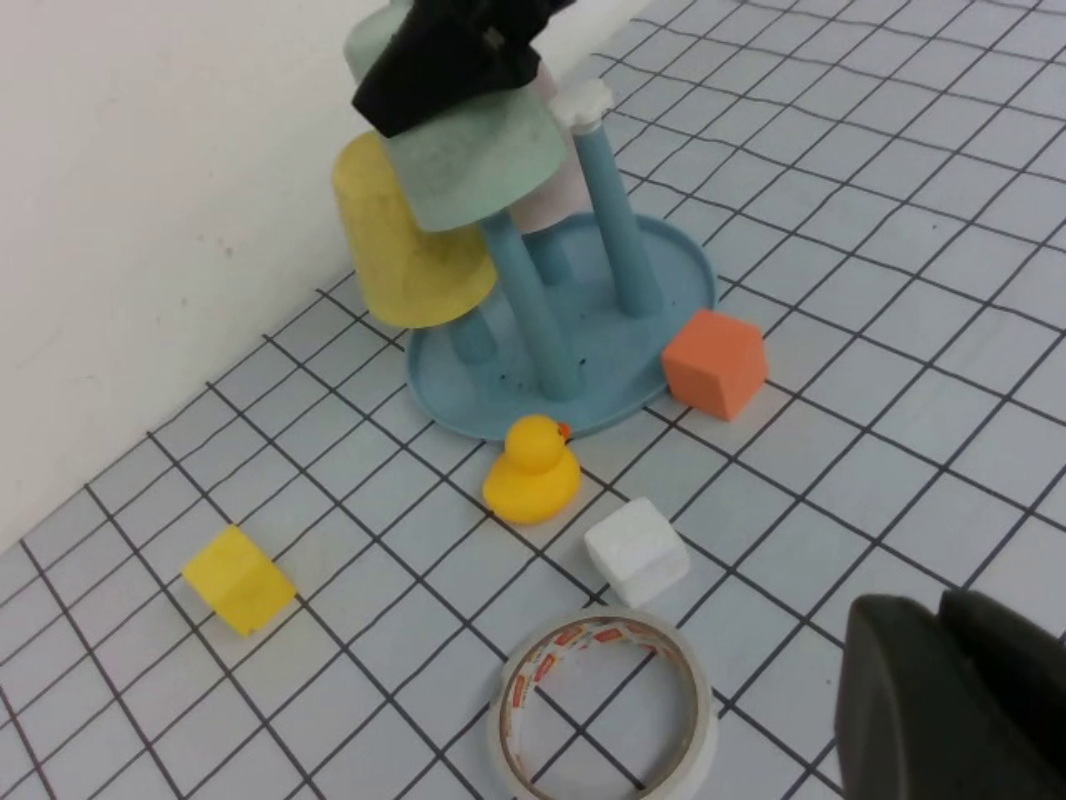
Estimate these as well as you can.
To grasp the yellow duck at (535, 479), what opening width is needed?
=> Around 41 millimeters, I'd say.
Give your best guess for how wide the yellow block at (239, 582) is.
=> 48 millimeters wide.
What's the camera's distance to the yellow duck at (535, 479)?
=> Approximately 491 millimeters.
